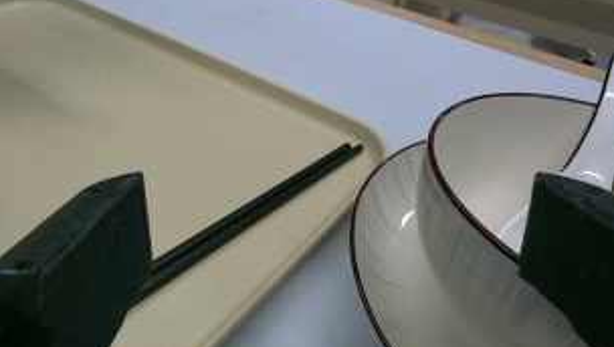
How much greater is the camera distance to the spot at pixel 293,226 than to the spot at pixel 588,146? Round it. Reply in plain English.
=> The spot at pixel 293,226 is 3cm farther back.
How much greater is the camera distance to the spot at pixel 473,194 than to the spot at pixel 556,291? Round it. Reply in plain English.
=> The spot at pixel 473,194 is 9cm farther back.
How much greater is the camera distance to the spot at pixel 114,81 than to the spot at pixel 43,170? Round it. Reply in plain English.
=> The spot at pixel 114,81 is 7cm farther back.
